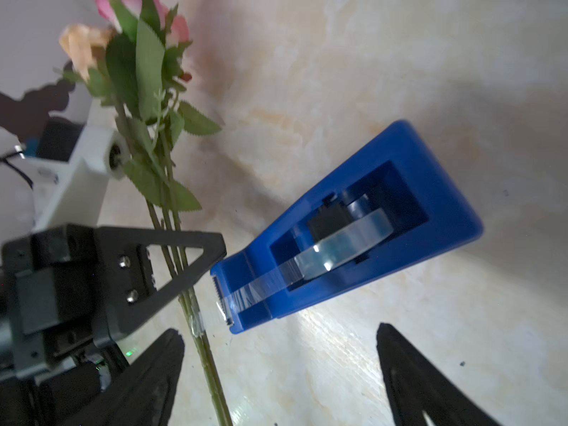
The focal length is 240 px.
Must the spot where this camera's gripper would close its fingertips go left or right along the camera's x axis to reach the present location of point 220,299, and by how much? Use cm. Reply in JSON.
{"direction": "left", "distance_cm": 4.0}

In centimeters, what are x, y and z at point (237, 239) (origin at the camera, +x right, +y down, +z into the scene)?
(-4.7, 2.4, 24.0)

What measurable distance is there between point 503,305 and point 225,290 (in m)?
0.17

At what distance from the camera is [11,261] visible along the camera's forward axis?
116mm

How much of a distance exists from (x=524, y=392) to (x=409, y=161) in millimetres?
143

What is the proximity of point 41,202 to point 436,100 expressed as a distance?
27.1 cm

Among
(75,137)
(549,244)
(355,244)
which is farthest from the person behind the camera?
(75,137)

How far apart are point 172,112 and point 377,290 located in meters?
0.20

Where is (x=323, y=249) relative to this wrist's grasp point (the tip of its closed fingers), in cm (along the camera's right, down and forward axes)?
(2.0, -3.1, 1.8)

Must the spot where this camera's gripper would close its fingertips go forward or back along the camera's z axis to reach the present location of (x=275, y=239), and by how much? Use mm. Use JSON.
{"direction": "forward", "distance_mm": 54}

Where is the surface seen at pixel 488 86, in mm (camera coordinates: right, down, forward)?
(126, -73, 147)

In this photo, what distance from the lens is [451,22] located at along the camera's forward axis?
0.16m

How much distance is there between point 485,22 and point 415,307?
0.17 meters

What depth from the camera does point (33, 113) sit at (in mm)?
395

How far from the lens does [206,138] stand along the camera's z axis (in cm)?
26.4

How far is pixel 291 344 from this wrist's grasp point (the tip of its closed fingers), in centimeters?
12.6

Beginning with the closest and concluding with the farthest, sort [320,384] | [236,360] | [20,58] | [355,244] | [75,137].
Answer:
[355,244] < [75,137] < [320,384] < [236,360] < [20,58]

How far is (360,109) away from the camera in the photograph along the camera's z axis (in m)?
0.18

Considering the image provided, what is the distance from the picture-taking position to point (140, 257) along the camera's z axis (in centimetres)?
16.5

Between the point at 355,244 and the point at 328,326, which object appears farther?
the point at 328,326

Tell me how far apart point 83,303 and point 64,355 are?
0.02 m

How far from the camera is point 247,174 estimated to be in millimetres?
235

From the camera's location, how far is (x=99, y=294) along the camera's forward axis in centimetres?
14.0

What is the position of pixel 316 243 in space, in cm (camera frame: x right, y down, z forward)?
(1.6, 1.4, 11.8)

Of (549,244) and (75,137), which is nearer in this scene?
(549,244)

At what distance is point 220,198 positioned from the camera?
0.826 ft

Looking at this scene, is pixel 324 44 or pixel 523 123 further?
pixel 324 44
